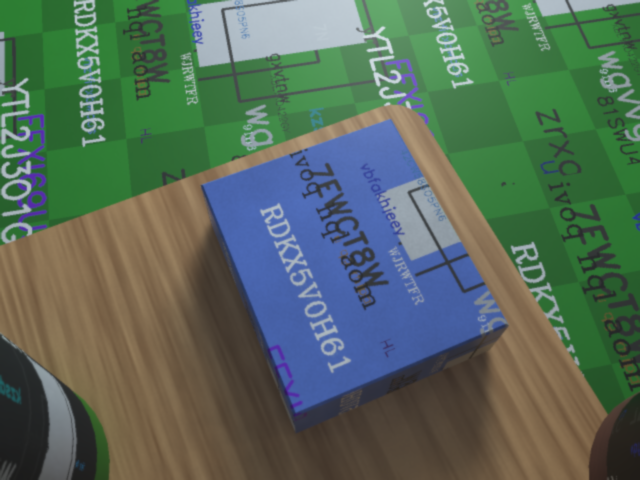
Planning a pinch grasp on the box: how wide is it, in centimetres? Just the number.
7.3

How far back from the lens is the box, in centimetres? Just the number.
22.1

